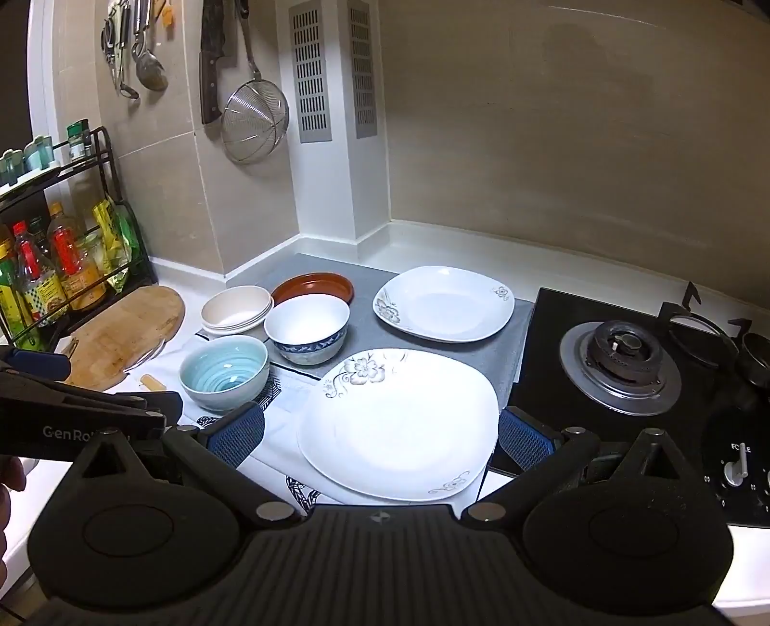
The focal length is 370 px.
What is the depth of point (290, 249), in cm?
77.7
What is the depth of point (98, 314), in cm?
64.6
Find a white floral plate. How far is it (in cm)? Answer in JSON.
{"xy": [394, 424], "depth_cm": 40.5}
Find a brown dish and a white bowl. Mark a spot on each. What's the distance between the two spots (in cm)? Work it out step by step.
Brown dish: at (330, 283), depth ≈ 67.1 cm
White bowl: at (306, 329), depth ≈ 52.6 cm
Offset in the image plane ≈ 8.4 cm
Depth offset = 67.1 - 52.6 = 14.5 cm
Straight-line distance = √(offset in the image plane² + depth offset²) = √(8.4² + 14.5²) = 16.8 cm
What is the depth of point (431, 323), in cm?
55.2
